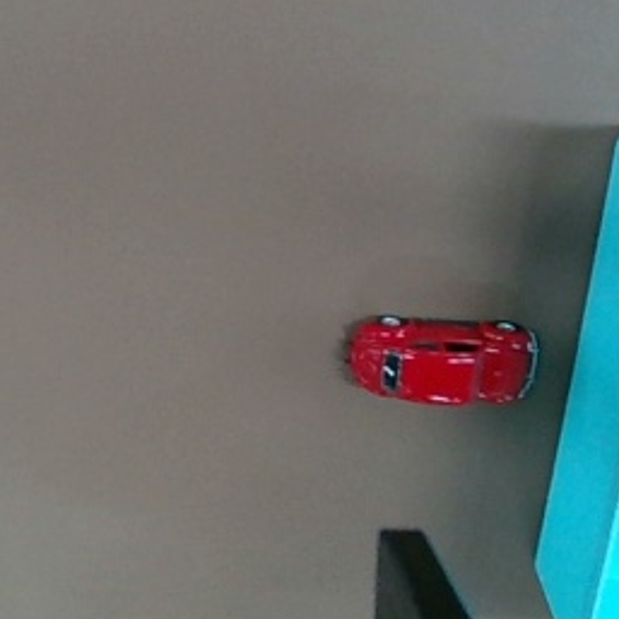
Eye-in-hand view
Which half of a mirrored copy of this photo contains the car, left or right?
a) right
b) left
b
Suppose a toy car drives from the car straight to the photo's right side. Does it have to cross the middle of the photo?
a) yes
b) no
b
